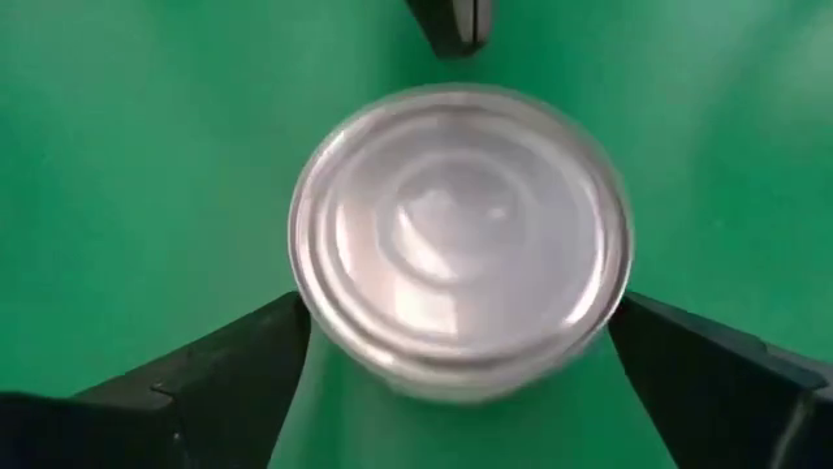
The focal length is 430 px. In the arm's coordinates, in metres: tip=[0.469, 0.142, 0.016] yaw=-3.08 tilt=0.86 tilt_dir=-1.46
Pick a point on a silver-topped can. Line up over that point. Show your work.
Silver-topped can: at (461, 239)
Where the gripper would land: (462, 308)
Offset right in the image ~ 0.000 m
Offset up in the image ~ 0.011 m
Image right, in the arm's axes = (cos(yaw), sin(yaw)) = (cos(-3.08), sin(-3.08)) = (-0.998, -0.062)
Image up, in the arm's axes = (-sin(yaw), cos(yaw)) = (0.062, -0.998)
Move = offset right * image right + offset up * image up = 0.000 * (-0.998, -0.062) + 0.011 * (0.062, -0.998) = (0.001, -0.011) m
Goal = tip + move = (0.469, 0.142) + (0.001, -0.011) = (0.470, 0.131) m
Distance to move = sqrt(0.001**2 + (-0.011)**2) = 0.011 m
Lined up to begin with (within 0.02 m)? 0.011 < 0.02, so yes
